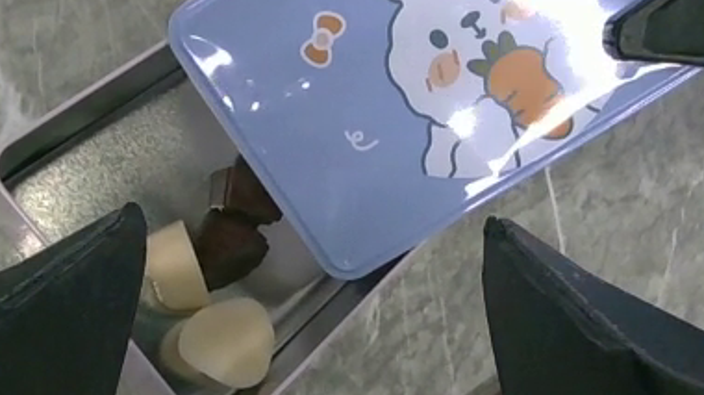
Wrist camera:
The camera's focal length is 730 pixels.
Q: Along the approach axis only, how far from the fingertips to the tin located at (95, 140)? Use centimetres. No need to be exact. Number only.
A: 10
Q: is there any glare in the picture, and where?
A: yes, on the shiny blue surface
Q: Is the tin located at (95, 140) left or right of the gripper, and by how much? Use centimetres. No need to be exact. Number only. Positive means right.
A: -9
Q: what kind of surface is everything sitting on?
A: it's a grey surface with a marble-like pattern.
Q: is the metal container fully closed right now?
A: no, it's partly open and you can see some things inside.
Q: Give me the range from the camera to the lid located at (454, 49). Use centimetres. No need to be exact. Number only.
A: 25
